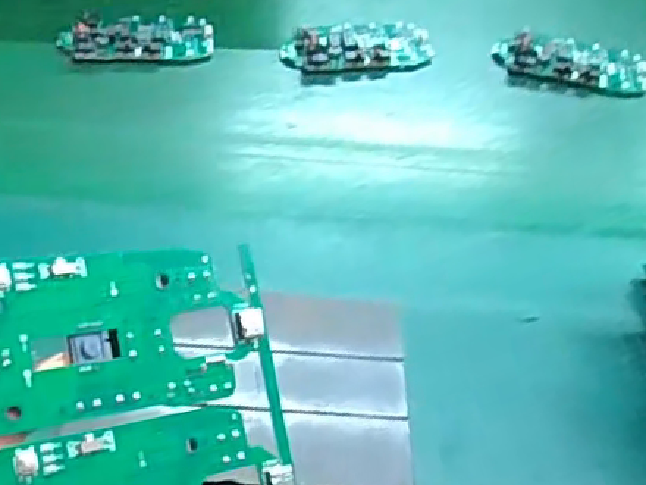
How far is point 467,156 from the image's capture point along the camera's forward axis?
0.50 meters

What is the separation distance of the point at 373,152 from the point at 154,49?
153mm

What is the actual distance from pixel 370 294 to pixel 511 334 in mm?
70

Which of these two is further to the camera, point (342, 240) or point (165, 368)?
point (342, 240)

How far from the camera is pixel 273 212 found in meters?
0.44

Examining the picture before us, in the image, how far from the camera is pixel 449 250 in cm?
44.2

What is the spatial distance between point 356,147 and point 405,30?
11.5 centimetres

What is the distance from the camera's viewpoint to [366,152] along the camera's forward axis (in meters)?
0.49

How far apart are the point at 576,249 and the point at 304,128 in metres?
0.17

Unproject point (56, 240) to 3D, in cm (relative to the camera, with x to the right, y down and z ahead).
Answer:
(-13.2, -0.1, 40.9)

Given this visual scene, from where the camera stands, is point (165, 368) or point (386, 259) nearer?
point (165, 368)

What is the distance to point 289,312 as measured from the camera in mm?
391

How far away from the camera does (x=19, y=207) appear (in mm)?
429

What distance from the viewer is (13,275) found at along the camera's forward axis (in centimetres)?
21.7

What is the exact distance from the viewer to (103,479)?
0.719 feet

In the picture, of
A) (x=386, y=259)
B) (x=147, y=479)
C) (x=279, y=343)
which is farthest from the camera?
(x=386, y=259)

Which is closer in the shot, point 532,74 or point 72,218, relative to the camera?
point 72,218

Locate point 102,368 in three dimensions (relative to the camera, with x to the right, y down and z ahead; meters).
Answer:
(-0.061, 0.035, 0.227)

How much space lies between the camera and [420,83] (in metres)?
0.54

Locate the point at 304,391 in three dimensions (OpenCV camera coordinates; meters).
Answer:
(-0.008, 0.065, 0.369)

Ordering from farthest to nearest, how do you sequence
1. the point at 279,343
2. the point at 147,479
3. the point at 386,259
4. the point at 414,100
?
the point at 414,100, the point at 386,259, the point at 279,343, the point at 147,479

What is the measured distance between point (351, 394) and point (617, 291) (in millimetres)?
156

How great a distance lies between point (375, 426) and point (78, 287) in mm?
176
